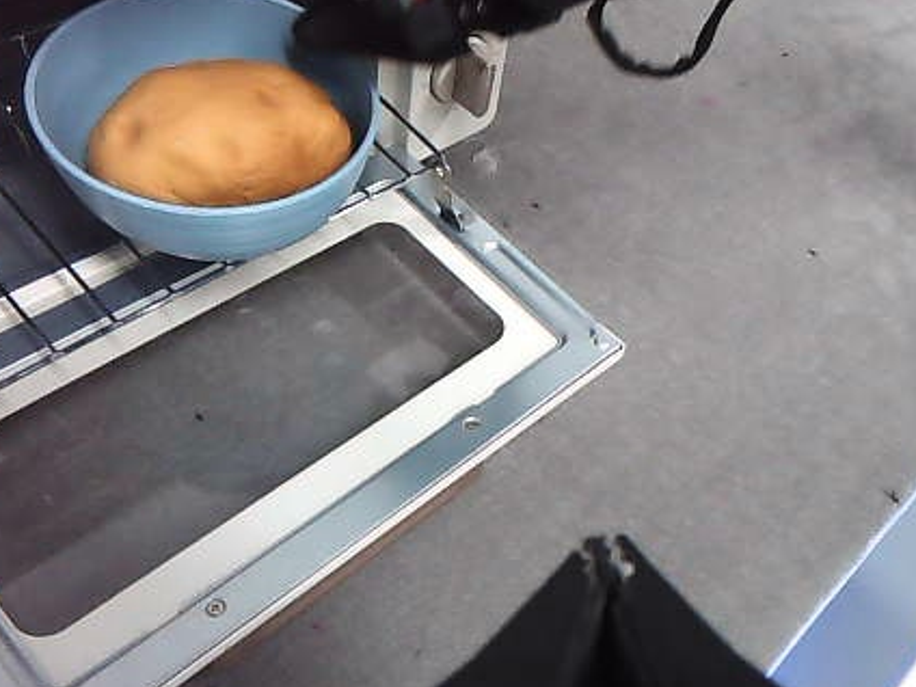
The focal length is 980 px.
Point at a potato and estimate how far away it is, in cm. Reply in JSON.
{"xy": [219, 135], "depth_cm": 37.2}
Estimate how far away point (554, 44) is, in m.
0.648
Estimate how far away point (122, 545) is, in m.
0.398
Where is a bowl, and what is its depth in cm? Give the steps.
Position in the image: (225, 234)
Edge pixels: (69, 19), (333, 211)
Apparent size = sqrt((333 - 69)**2 + (211 - 19)**2) = 326 px
Actual size ~ 12.3 cm
Depth = focal length * actual size / apparent size = 980 * 12.3 / 326 = 37.0 cm
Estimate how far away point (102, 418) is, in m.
0.427
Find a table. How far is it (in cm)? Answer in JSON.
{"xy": [828, 219], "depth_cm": 60.8}
